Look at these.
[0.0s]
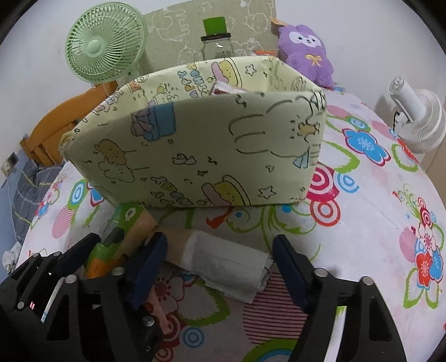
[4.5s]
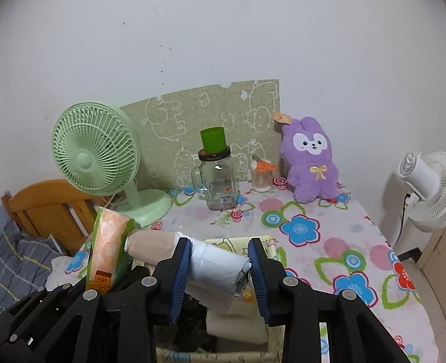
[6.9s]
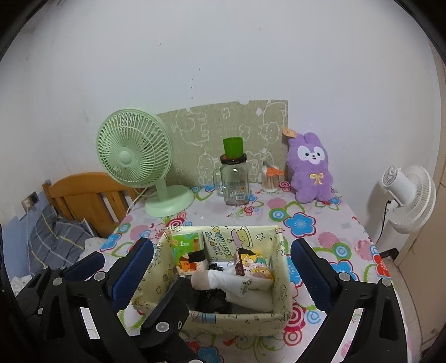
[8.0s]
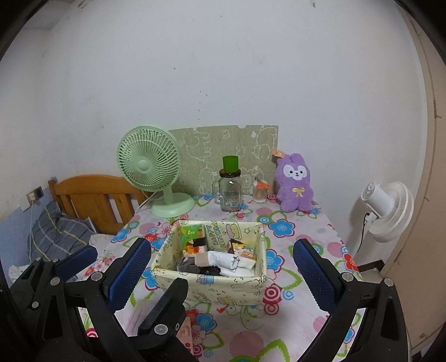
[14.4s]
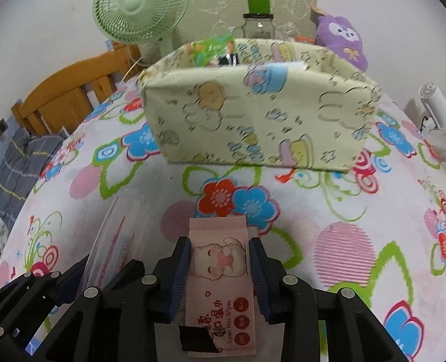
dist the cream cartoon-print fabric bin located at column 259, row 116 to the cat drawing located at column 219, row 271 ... 110 mm
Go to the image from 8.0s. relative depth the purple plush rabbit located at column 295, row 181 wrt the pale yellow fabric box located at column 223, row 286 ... 306 mm
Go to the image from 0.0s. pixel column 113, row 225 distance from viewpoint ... 114 mm
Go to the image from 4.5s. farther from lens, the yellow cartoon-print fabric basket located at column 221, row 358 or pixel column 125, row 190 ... pixel column 125, row 190
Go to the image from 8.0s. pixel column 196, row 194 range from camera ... 743 mm
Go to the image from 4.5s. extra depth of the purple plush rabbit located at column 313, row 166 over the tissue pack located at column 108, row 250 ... 328 mm
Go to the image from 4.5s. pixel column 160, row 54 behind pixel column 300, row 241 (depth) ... 89 mm
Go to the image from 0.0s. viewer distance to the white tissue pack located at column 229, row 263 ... 99 mm
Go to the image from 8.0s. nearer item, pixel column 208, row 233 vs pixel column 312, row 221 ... pixel column 208, row 233
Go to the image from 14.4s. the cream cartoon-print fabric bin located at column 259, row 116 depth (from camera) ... 138 mm
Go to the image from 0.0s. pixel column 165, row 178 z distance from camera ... 119 mm
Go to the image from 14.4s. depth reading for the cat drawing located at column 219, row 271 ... 105 mm
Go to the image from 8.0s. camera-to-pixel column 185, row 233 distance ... 353 mm
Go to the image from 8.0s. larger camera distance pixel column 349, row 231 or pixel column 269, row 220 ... pixel column 349, row 231
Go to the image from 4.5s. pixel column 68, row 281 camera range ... 292 mm
